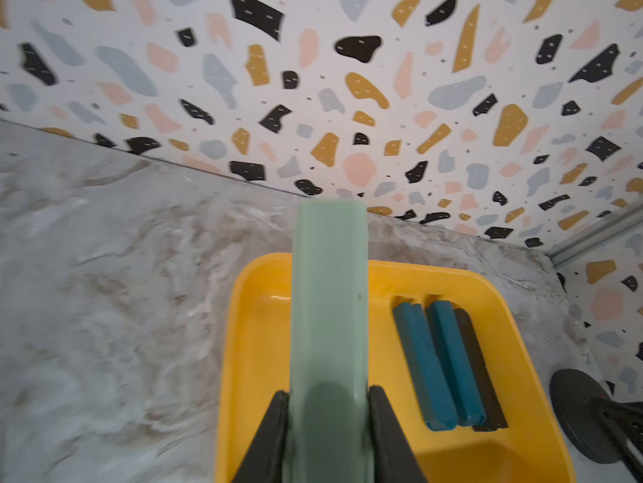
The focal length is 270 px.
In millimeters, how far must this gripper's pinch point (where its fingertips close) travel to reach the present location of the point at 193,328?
247

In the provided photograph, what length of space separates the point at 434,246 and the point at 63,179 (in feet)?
1.787

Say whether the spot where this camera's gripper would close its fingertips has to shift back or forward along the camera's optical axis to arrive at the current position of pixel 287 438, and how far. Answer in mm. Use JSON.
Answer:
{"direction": "back", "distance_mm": 24}

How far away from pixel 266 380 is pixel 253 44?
0.337 meters

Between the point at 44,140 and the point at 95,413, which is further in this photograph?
the point at 44,140

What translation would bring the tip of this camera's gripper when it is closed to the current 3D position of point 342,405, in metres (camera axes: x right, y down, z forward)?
(0.006, -0.012, -0.022)

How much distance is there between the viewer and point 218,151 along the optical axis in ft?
1.305

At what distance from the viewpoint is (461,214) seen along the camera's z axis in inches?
20.39

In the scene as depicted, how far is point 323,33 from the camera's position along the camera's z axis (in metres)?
0.291

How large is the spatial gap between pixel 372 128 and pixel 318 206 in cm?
33.1

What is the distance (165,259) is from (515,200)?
57.0cm

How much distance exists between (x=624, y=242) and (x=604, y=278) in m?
0.069

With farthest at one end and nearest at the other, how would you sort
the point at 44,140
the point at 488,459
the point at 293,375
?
the point at 44,140, the point at 488,459, the point at 293,375

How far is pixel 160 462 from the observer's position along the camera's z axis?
230 mm

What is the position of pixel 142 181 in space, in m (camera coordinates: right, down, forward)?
(-0.242, -0.075, 0.365)

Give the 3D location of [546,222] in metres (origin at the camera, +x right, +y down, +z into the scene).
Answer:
(0.445, -0.035, 0.538)

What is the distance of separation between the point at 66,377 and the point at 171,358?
0.085 meters

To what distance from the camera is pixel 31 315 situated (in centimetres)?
25.6

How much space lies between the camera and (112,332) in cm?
26.9

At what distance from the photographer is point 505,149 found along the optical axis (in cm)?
40.6

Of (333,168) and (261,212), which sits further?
(333,168)

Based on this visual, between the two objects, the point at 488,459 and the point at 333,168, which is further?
the point at 333,168

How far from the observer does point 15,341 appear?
243mm

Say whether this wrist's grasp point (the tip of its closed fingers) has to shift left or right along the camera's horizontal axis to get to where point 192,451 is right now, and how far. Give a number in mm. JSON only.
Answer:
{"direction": "left", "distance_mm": 118}

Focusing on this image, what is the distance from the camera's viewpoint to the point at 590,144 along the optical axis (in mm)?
399

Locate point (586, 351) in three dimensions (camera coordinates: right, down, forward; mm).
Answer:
(462, 180, 467)

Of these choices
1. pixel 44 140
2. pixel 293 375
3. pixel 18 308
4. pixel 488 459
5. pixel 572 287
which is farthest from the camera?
pixel 572 287
